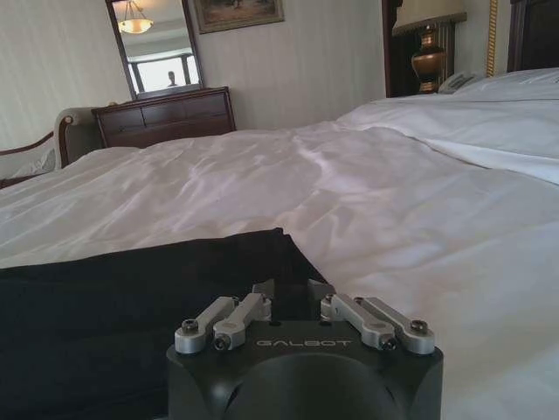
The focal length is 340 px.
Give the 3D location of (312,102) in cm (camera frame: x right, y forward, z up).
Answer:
(36.8, 344.7, 110.9)

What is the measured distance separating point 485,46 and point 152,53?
2686mm

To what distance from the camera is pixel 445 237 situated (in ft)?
1.073

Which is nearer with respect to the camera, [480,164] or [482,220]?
[482,220]

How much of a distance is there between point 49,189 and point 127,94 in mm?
2777

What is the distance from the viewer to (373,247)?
0.341 m

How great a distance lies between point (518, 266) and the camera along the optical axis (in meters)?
0.265

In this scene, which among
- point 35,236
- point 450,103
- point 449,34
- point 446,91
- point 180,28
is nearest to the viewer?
point 35,236

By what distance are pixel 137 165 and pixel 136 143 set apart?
2207 mm

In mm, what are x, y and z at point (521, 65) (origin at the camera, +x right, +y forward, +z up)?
(1224, 1691, 736)

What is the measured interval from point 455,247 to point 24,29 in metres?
3.977

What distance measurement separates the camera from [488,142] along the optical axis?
544 millimetres

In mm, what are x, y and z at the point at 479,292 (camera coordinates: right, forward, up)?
(149, 249, -58)

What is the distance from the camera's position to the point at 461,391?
185mm

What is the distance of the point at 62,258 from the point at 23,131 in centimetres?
369.5

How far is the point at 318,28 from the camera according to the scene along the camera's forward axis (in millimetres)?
3234

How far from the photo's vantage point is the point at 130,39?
309.5 cm

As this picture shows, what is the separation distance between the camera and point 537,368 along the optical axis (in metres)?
0.187

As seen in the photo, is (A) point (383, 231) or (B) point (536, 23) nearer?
(A) point (383, 231)

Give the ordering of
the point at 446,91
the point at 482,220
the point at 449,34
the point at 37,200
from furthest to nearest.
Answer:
1. the point at 449,34
2. the point at 446,91
3. the point at 37,200
4. the point at 482,220

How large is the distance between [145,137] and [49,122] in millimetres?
1125

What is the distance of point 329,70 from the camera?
3363mm

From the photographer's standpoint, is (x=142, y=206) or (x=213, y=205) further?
(x=142, y=206)
